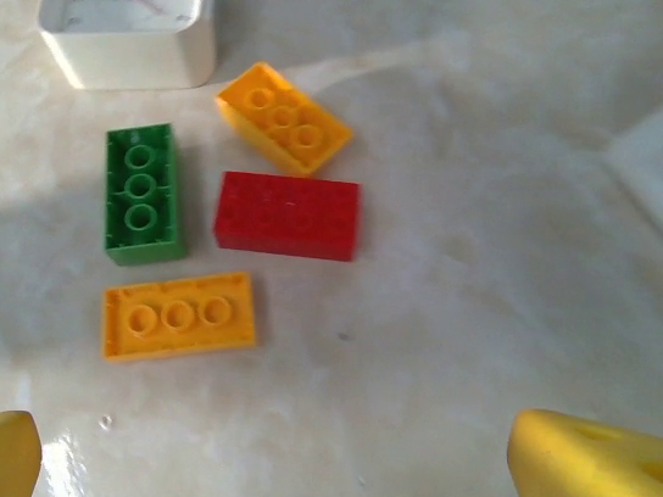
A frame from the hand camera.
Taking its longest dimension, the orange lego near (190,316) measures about 6.4cm.
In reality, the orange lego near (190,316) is 3.2cm wide.
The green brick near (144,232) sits 21.0cm from the camera.
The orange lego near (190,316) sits 20.4cm from the camera.
